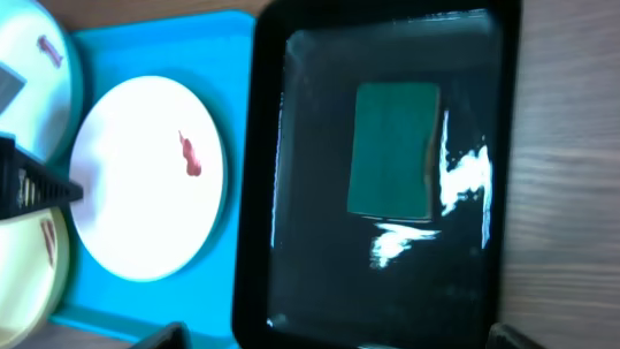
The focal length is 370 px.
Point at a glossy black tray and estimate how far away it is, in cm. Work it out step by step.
Position in the image: (367, 291)
Endpoints: (244, 182), (504, 203)
Apparent span = sqrt((504 - 244)^2 + (203 - 182)^2) = 261 px
Real span ≈ 19.4 cm
Distance from the camera = focal length * real span / apparent span = 370 * 19.4 / 261 = 27.5 cm
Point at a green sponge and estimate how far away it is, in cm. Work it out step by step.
Position in the image: (398, 107)
Endpoints: (389, 218), (398, 83)
Apparent span = sqrt((398 - 389)^2 + (218 - 83)^2) = 135 px
Real span ≈ 9.3 cm
Distance from the camera = focal length * real span / apparent span = 370 * 9.3 / 135 = 25.5 cm
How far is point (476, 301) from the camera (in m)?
0.264
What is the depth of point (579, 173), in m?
0.246
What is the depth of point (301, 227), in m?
0.313
